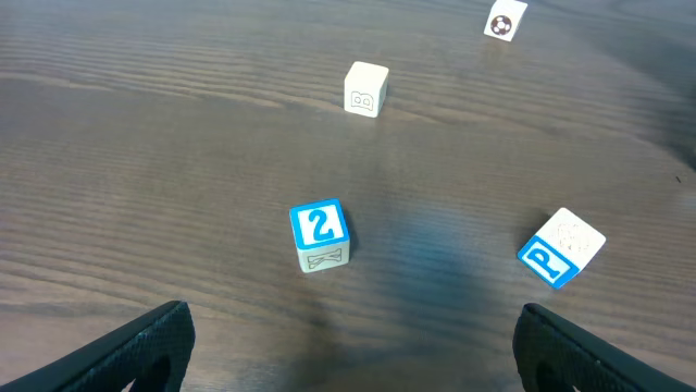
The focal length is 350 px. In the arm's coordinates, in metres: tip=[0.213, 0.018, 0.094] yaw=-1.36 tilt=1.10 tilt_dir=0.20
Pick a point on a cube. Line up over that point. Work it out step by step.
Cube: pixel (563, 245)
Going straight down, the gripper lands at: (341, 388)
Error right in the image ≈ 0.124 m
Error up in the image ≈ 0.069 m
Image right, in the arm's axes = (cos(yaw), sin(yaw)) = (cos(-1.36), sin(-1.36)) = (0.209, -0.978)
Image up, in the arm's axes = (-sin(yaw), cos(yaw)) = (0.978, 0.209)
Move = error right · image right + error up · image up = 0.124 · (0.209, -0.978) + 0.069 · (0.978, 0.209) = (0.093, -0.107) m
Goal = tip + move = (0.213, 0.018) + (0.093, -0.107) = (0.306, -0.089) m
Distance to move = √(0.093² + (-0.107)²) = 0.142 m
Already lined up (within 0.02 m)? 0.142 ≥ 0.02, so no
